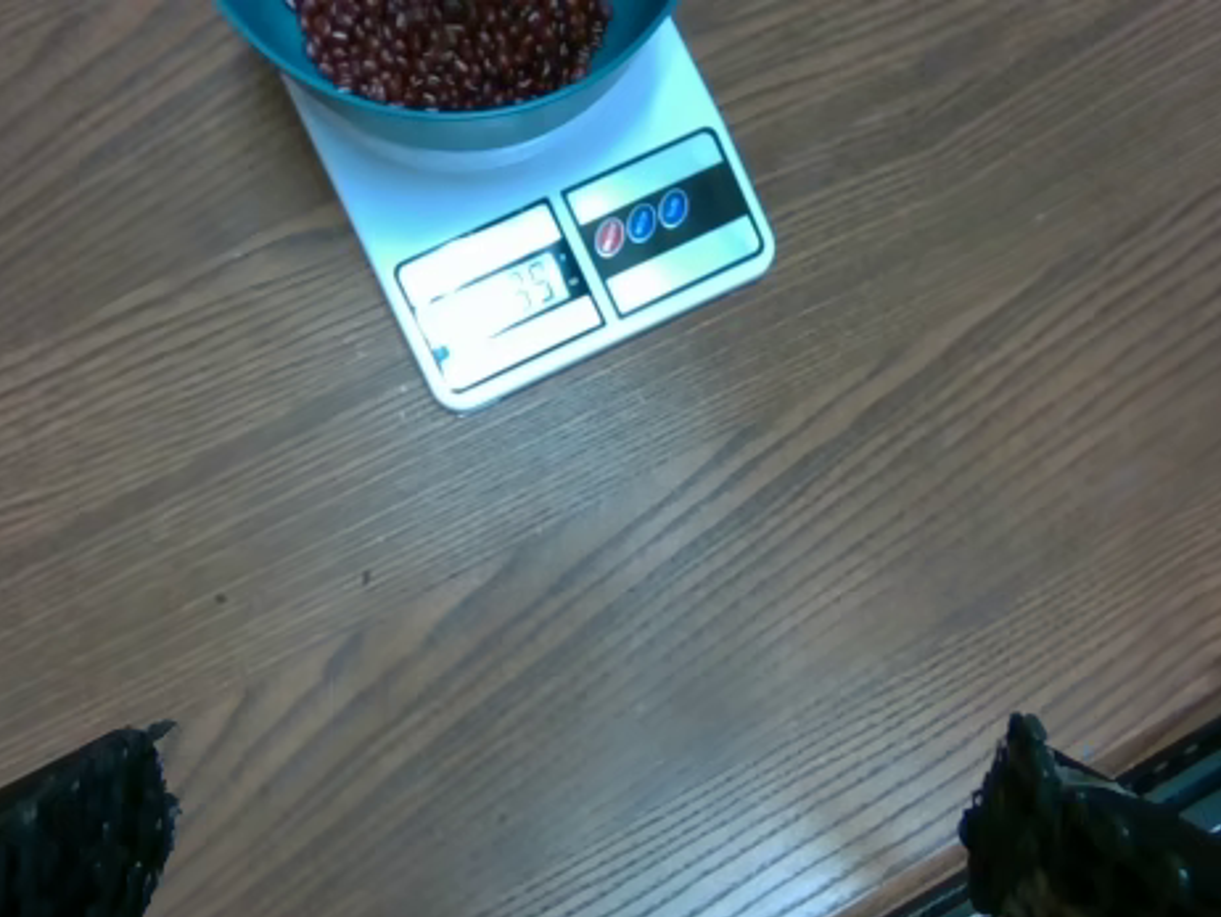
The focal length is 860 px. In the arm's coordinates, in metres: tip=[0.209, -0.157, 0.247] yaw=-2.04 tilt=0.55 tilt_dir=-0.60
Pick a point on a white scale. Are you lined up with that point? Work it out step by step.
White scale: pixel (548, 241)
Where the gripper would land: (536, 617)
Gap right in the picture ≈ 0.002 m
Gap up in the picture ≈ 0.149 m
Picture right, in the arm's axes = (cos(yaw), sin(yaw)) = (cos(-2.04), sin(-2.04)) = (-0.452, -0.892)
Picture up, in the arm's axes = (-sin(yaw), cos(yaw)) = (0.892, -0.452)
Move = gap right × picture right + gap up × picture up = 0.002 × (-0.452, -0.892) + 0.149 × (0.892, -0.452) = (0.132, -0.069) m
New position = tip + move = (0.209, -0.157) + (0.132, -0.069) = (0.341, -0.226) m
Distance to move = √(0.132² + (-0.069)²) = 0.149 m
Lined up (within 0.02 m)? 0.149 ≥ 0.02, so no
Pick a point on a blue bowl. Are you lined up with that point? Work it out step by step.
Blue bowl: pixel (495, 128)
Where the gripper would land: (536, 617)
Gap right in the picture ≈ -0.017 m
Gap up in the picture ≈ 0.166 m
Picture right, in the arm's axes = (cos(yaw), sin(yaw)) = (cos(-2.04), sin(-2.04)) = (-0.452, -0.892)
Picture up, in the arm's axes = (-sin(yaw), cos(yaw)) = (0.892, -0.452)
Move = gap right × picture right + gap up × picture up = -0.017 × (-0.452, -0.892) + 0.166 × (0.892, -0.452) = (0.156, -0.060) m
New position = tip + move = (0.209, -0.157) + (0.156, -0.060) = (0.365, -0.217) m
Distance to move = √(0.156² + (-0.060)²) = 0.167 m
Lined up (within 0.02 m)? 0.167 ≥ 0.02, so no
